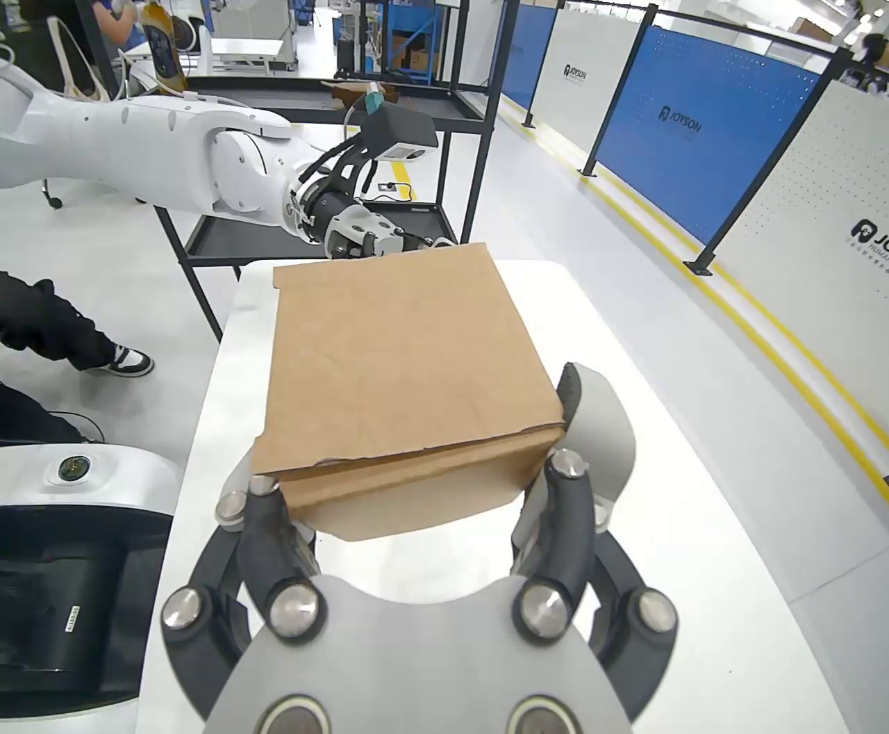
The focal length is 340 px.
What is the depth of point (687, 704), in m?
0.259
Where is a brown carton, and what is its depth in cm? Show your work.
Pixel: (414, 406)
Endpoints: (267, 409), (547, 376)
Apparent size = sqrt((547 - 267)^2 + (409 - 376)^2) = 282 px
Real size: about 8.0 cm
Depth = focal length * real size / apparent size = 340 * 8.0 / 282 = 9.6 cm
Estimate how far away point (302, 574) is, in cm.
6.7
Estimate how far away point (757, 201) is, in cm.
178.8
